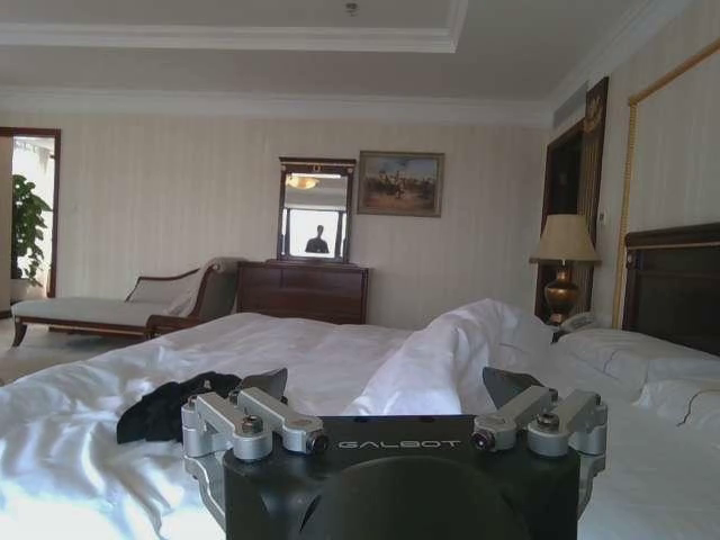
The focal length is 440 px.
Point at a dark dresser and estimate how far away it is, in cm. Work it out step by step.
Pixel: (323, 291)
Edges: (237, 287), (365, 295)
Size in the image = sqrt((365 - 237)^2 + (295 - 287)^2) = 128 px
True size ≈ 111.6 cm
Distance = focal length * true size / size in the image = 440 * 111.6 / 128 = 383.6 cm
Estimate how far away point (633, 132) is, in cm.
249.5
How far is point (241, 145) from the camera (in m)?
4.29
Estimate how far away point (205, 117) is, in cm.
430.8
